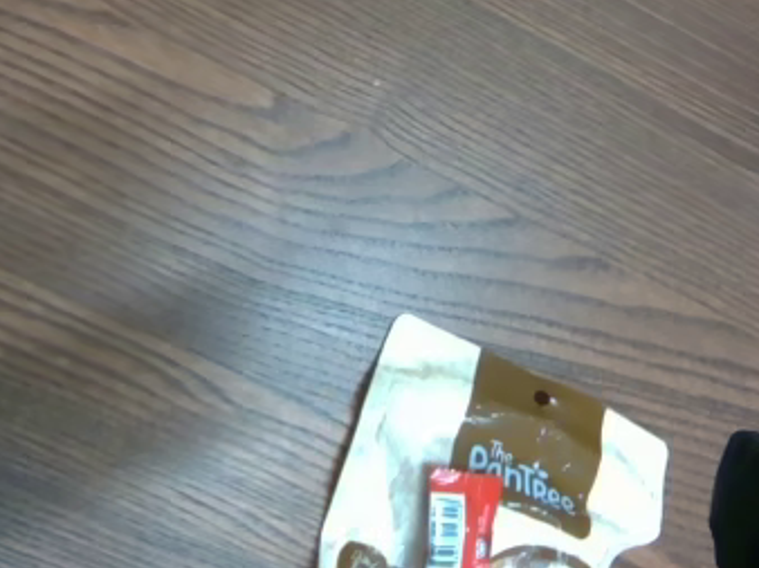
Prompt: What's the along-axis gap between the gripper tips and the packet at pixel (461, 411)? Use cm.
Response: I'd say 18.2 cm.

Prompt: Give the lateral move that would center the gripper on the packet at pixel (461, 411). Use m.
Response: Estimate: 0.065 m right.

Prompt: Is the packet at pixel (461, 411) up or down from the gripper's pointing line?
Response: Move the gripper down.

